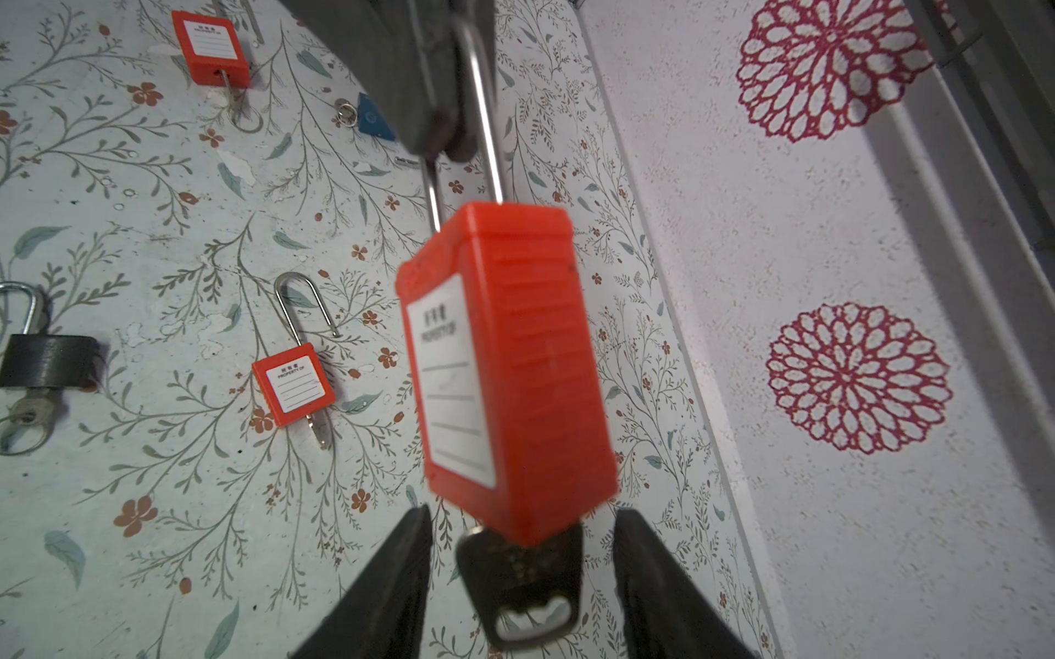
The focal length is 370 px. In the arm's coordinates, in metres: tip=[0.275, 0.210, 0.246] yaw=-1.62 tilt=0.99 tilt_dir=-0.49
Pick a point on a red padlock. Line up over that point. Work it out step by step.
Red padlock: pixel (514, 370)
Going straight down, the gripper lands at: (350, 499)
Offset right in the picture ≈ -0.029 m (as if seen from straight overhead; perspective puts the point's pixel right of the landing spot)
Offset up in the picture ≈ 0.025 m
Picture right, in the arm's axes = (cos(yaw), sin(yaw)) = (cos(-1.62), sin(-1.62)) = (-0.049, -0.999)
Picture up, in the arm's axes = (-sin(yaw), cos(yaw)) = (0.999, -0.049)
Move = offset right * picture right + offset up * picture up = -0.029 * (-0.049, -0.999) + 0.025 * (0.999, -0.049) = (0.026, 0.028) m
Goal = tip + move = (0.275, 0.210) + (0.026, 0.028) = (0.301, 0.238) m
Length of the move = sqrt(0.026^2 + 0.028^2) = 0.038 m
Already lined up (within 0.02 m)? 0.038 >= 0.02, so no
